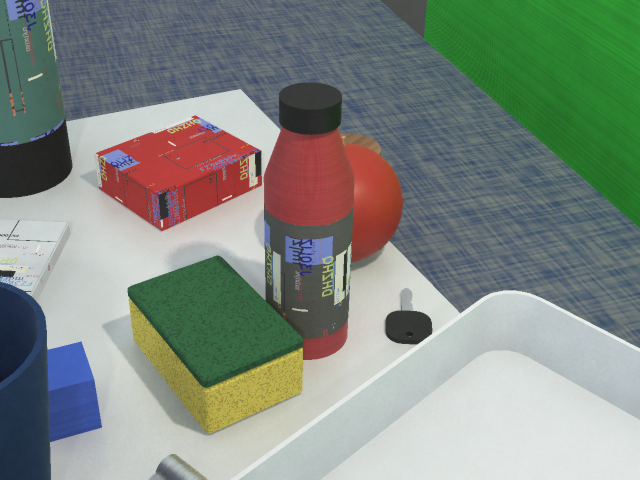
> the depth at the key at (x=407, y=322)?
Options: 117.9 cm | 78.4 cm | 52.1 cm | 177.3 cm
52.1 cm
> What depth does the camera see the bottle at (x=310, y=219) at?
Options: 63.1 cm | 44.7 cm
44.7 cm
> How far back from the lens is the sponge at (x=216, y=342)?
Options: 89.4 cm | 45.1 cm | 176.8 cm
45.1 cm
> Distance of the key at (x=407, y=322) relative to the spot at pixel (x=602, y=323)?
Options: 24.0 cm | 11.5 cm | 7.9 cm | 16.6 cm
11.5 cm
